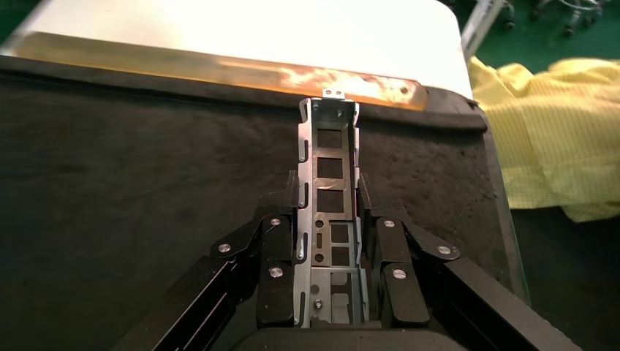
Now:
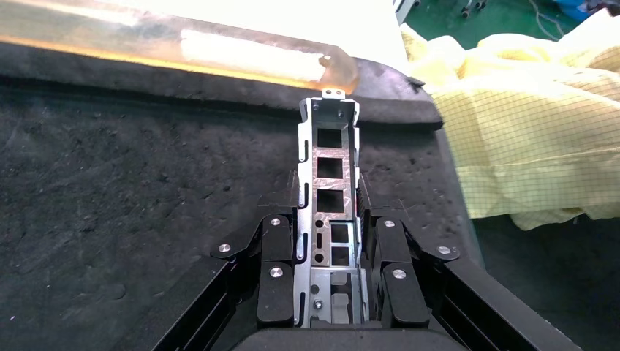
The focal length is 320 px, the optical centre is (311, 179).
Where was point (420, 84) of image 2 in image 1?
[476, 103]
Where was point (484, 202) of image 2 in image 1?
[535, 195]
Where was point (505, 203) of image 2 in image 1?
[554, 197]
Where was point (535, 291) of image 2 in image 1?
[583, 272]
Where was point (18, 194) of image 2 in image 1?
[250, 156]
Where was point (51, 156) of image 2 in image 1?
[262, 140]
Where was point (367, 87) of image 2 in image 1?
[434, 106]
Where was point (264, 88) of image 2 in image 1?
[366, 106]
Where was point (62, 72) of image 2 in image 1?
[264, 99]
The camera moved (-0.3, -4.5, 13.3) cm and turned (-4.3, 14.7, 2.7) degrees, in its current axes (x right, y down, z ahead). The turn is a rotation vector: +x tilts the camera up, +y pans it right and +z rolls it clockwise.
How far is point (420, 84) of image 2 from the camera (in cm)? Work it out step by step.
Match in image 1: (476, 103)
Lens distortion: small
With the camera's turn undone = (476, 103) rotated by (4.3, -14.7, -2.7) degrees = (381, 80)
Parallax in x = 381 − 420 = -39 px
Pixels from centre = 381 − 311 = 70 px
Depth = (focal length × move right − pixels from centre × move ahead) ÷ parallax = (320 × (-0.3) − 70 × 13.3) ÷ (-39) = (-96 − 931) ÷ (-39) = -1027 ÷ (-39) = 26.3 cm
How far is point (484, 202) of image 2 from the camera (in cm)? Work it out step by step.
Match in image 1: (535, 195)
Lens distortion: small
With the camera's turn undone = (535, 195) rotated by (4.3, -14.7, -2.7) degrees = (429, 163)
Parallax in x = 429 − 484 = -55 px
Pixels from centre = 429 − 311 = 118 px
Depth = (focal length × move right − pixels from centre × move ahead) ÷ parallax = (320 × (-0.3) − 118 × 13.3) ÷ (-55) = (-96 − 1569.4) ÷ (-55) = -1665.4 ÷ (-55) = 30.3 cm
